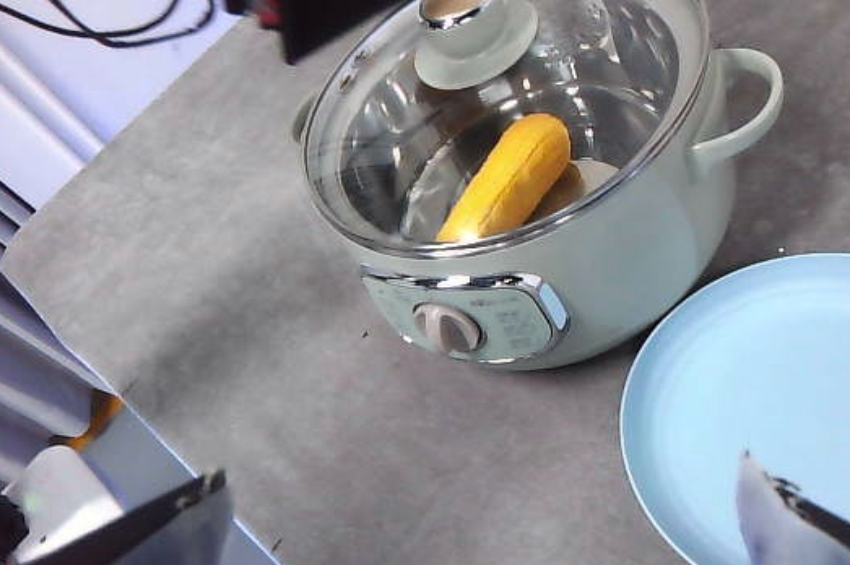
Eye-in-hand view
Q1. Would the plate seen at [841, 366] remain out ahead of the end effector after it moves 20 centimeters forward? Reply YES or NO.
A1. YES.

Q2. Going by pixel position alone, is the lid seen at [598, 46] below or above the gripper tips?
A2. The lid seen at [598, 46] appears above the gripper tips in the photo.

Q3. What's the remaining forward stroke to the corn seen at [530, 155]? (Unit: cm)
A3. It's 35.2 centimeters.

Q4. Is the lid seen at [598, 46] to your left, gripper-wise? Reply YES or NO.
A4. NO.

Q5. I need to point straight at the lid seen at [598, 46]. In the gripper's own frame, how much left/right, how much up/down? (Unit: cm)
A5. In the gripper's frame, pointing the fingers straight at the lid seen at [598, 46] calls for a shift of 7.0 centimeters right and 8.3 centimeters up.

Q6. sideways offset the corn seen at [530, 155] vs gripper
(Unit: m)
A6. 0.026 meters right, roughly.

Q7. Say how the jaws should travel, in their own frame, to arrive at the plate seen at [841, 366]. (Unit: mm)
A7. Shift 191 millimeters right, 82 millimeters down and 254 millimeters forward.

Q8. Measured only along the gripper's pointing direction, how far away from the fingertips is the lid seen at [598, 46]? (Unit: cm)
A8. I'd say 39.3 centimeters.

